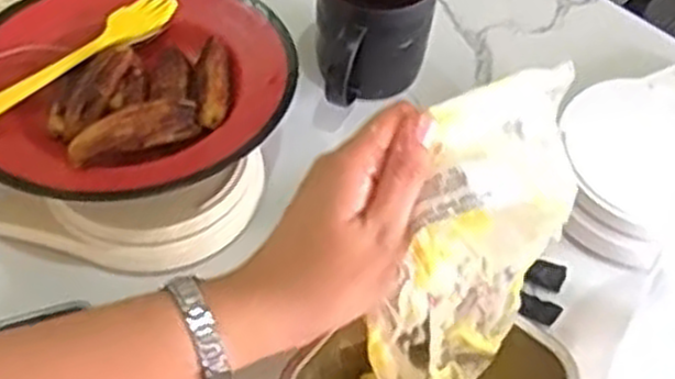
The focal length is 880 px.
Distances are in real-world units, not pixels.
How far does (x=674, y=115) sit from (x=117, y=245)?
15.12 inches

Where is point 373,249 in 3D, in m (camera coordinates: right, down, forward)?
(0.015, 0.025, 0.365)

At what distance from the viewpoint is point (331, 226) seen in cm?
36.5

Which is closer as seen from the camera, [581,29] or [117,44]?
[117,44]

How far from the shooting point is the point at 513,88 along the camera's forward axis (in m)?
0.41

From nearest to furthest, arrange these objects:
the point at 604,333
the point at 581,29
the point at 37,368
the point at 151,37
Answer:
the point at 37,368, the point at 604,333, the point at 151,37, the point at 581,29

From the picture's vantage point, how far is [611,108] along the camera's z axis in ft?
1.98

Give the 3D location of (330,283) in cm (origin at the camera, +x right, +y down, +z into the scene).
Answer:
(-0.3, 3.9, 36.4)

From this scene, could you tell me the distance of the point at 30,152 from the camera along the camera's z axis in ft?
1.74

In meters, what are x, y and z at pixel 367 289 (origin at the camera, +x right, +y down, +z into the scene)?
(0.013, 0.042, 0.371)

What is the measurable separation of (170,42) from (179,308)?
27.5 centimetres

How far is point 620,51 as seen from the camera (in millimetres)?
682

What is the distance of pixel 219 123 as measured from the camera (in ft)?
1.77

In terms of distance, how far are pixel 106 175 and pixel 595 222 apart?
0.30m

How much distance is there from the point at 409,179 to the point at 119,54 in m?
0.27

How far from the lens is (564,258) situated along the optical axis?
559mm

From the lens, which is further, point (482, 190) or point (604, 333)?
point (604, 333)

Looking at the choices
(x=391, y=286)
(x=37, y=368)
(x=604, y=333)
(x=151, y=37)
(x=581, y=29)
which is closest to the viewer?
(x=37, y=368)

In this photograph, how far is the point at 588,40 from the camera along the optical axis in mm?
689

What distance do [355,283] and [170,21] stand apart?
302 mm

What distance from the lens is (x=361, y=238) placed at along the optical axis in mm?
363

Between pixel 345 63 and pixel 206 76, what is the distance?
9.3 centimetres

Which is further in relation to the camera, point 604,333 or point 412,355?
point 604,333
